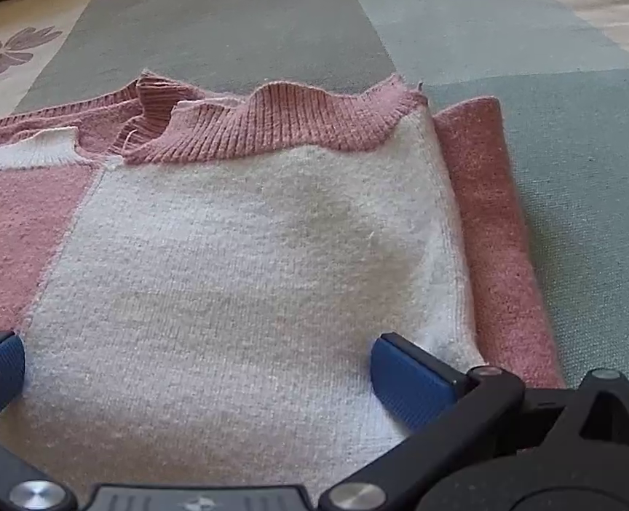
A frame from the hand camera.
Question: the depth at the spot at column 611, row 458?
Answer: Approximately 65 millimeters.

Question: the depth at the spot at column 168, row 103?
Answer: Approximately 261 millimeters.

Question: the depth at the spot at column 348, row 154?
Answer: Approximately 212 millimeters.

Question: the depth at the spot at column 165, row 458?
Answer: Approximately 126 millimeters.

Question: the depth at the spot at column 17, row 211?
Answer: Approximately 194 millimeters.

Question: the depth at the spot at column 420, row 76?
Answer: Approximately 295 millimeters.

